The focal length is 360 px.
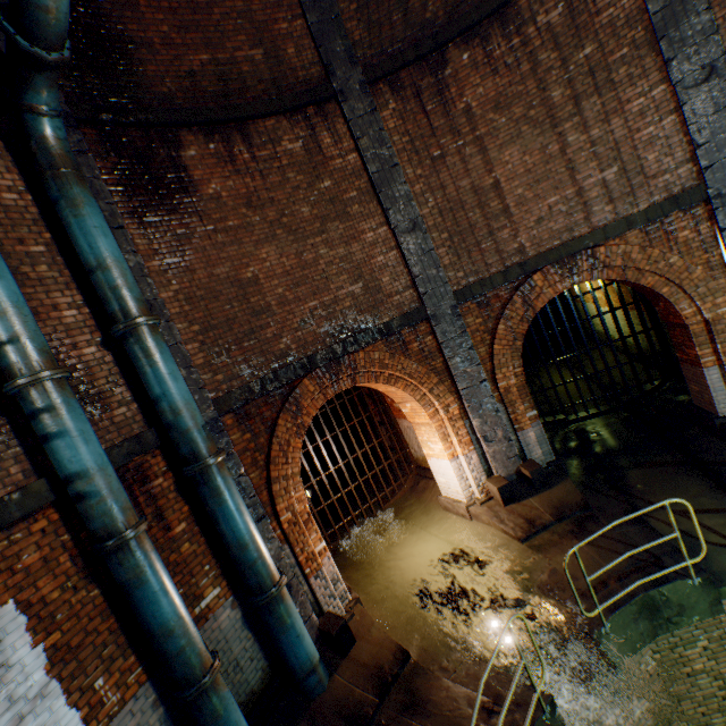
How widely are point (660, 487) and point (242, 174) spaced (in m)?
10.2

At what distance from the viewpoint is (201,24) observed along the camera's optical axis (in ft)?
22.3

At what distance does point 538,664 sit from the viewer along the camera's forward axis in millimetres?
5242

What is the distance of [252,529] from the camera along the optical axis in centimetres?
537

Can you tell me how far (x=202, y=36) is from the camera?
6.82 metres

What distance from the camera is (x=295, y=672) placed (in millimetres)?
5406

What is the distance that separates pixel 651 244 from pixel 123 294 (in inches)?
369

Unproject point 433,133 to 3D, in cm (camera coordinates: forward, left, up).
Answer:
(779, -152, 493)

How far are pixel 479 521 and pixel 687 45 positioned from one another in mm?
9498

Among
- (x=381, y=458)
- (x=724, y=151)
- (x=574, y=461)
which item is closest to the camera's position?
(x=724, y=151)

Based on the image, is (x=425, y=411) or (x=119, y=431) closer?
(x=119, y=431)

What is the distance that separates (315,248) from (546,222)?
492 cm

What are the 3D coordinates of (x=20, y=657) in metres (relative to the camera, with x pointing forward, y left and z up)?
(3.52, 3.32, -2.85)

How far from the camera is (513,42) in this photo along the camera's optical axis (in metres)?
7.21

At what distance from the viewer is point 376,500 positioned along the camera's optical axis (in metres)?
11.3

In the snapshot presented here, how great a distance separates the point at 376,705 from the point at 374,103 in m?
10.5

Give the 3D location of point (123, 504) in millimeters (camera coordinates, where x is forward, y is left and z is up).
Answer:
(4207, 2781, -1637)

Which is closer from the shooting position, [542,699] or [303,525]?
[542,699]

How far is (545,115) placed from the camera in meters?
7.32

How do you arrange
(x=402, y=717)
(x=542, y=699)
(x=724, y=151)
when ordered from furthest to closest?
(x=724, y=151), (x=402, y=717), (x=542, y=699)

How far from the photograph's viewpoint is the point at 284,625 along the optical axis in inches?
211

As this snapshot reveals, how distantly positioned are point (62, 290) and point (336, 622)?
6.51 m
